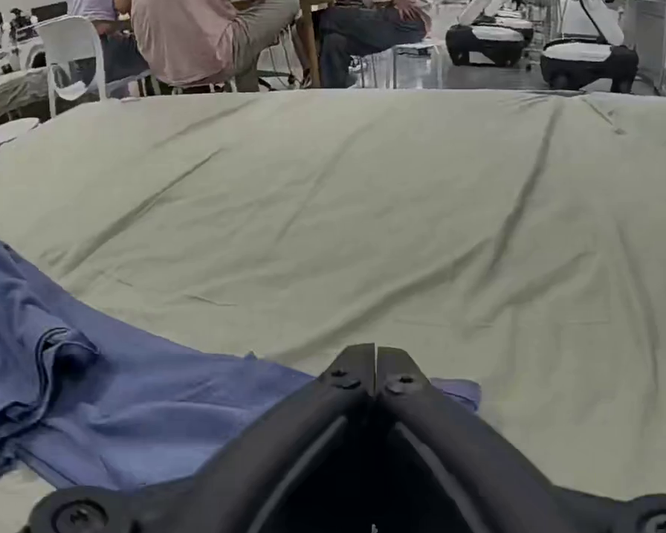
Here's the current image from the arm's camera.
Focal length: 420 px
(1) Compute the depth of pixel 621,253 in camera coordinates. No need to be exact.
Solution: roughly 38 centimetres
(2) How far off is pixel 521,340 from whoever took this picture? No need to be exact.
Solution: roughly 32 centimetres
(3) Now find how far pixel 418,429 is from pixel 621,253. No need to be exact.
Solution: roughly 41 centimetres
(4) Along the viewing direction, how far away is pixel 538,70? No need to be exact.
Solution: roughly 298 centimetres
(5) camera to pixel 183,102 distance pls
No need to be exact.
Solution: roughly 105 centimetres
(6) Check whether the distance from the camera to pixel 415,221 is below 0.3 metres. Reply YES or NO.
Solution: NO
